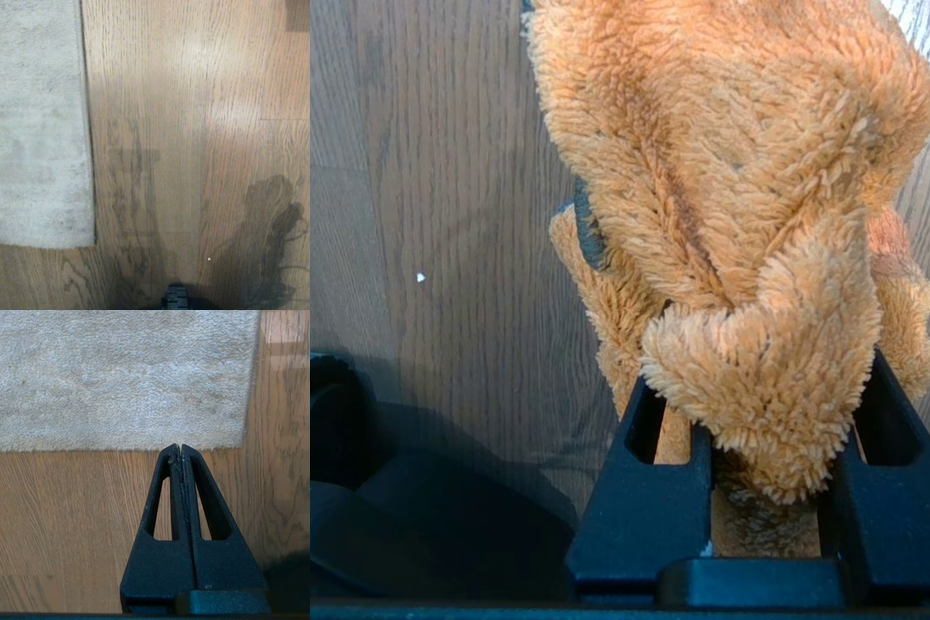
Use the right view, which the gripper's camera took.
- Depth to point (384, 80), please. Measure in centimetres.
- 42.2 cm
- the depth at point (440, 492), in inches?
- 18.1 in
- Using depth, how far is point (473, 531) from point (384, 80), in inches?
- 13.3 in
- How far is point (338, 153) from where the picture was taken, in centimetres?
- 45.0 cm
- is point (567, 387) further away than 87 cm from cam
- no
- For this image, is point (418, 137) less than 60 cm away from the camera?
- yes
